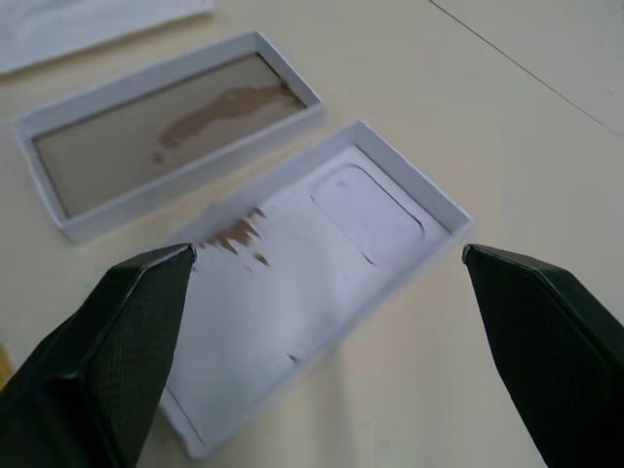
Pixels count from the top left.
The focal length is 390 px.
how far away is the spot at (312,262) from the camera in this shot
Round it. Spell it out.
Nine inches
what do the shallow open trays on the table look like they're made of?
They look like they're made of cardboard or paperboard.
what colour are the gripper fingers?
The gripper fingers are black.
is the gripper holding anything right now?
No, nothing between the fingers.
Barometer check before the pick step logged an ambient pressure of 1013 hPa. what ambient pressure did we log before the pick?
The logged ambient pressure was 1013 hPa.
